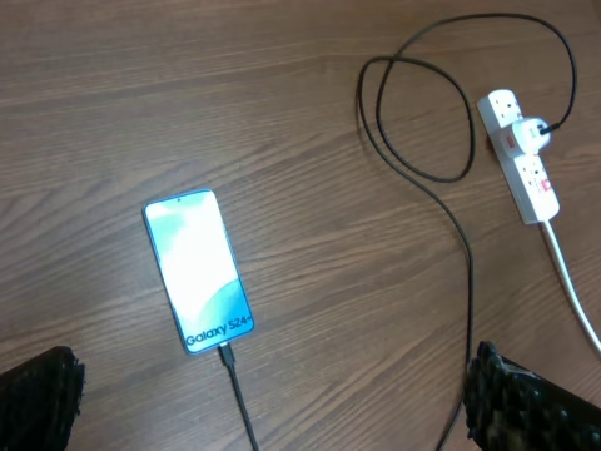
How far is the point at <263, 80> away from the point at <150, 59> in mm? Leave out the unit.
132
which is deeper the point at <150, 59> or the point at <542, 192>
point at <542, 192>
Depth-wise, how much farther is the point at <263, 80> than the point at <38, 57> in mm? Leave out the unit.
101
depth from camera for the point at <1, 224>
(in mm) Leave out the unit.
355
